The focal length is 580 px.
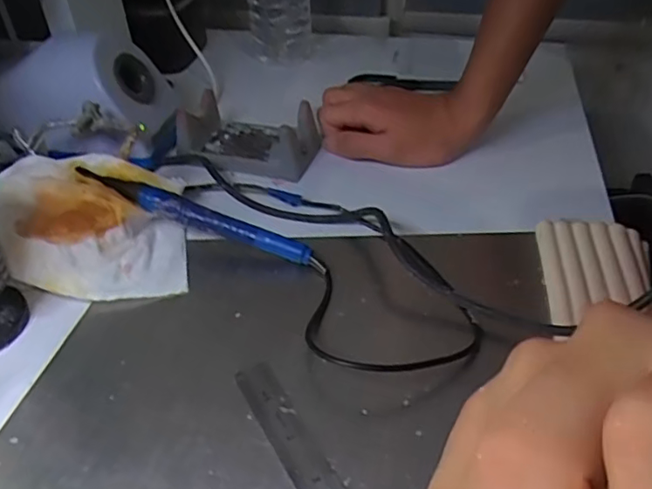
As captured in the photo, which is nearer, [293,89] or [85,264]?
[85,264]

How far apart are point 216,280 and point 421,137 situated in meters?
0.21

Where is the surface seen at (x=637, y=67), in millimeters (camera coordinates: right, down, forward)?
(409, -232, 756)

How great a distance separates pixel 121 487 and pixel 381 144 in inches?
12.44

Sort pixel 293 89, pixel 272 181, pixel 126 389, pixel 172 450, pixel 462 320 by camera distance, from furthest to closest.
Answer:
1. pixel 293 89
2. pixel 272 181
3. pixel 462 320
4. pixel 126 389
5. pixel 172 450

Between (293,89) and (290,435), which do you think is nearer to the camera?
(290,435)

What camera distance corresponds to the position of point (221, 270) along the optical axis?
0.39m

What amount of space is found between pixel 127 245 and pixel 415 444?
229mm

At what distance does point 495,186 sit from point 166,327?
0.28 metres

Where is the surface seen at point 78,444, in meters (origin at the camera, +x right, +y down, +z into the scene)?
(-0.121, 0.098, 0.281)

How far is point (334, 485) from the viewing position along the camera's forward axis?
25.8cm

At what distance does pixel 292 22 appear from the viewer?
0.67 metres

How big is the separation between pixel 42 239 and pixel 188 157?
162 mm

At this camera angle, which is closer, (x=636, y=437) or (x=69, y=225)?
(x=636, y=437)

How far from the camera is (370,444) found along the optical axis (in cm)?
27.6

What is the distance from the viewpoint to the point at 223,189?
441 mm

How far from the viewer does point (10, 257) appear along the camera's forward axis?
34.5 centimetres

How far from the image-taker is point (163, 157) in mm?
493

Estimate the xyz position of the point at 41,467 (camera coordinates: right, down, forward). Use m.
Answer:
(-0.135, 0.106, 0.273)

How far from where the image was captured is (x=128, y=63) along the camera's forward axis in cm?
48.2

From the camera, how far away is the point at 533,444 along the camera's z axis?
0.10 meters

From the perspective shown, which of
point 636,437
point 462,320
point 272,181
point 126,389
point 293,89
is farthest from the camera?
point 293,89

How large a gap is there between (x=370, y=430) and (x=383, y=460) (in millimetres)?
17
